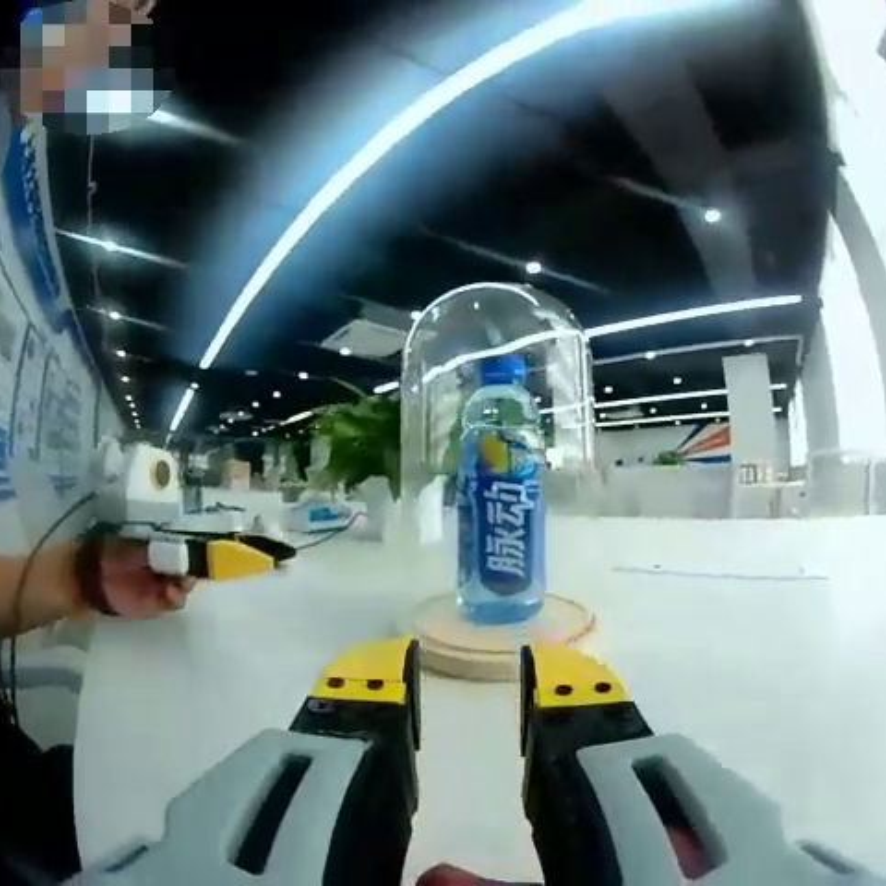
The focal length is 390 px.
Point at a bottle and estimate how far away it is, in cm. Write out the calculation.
Pixel: (499, 480)
Endpoints: (458, 490), (541, 488)
Apparent size = sqrt((541 - 458)^2 + (490 - 488)^2) = 83 px
Real size: about 6.1 cm
Depth = focal length * real size / apparent size = 390 * 6.1 / 83 = 28.7 cm
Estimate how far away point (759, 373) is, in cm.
397.3
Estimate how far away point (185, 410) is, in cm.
444.2
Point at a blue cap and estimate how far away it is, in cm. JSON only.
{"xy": [499, 370], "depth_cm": 29.3}
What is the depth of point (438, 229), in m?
2.745
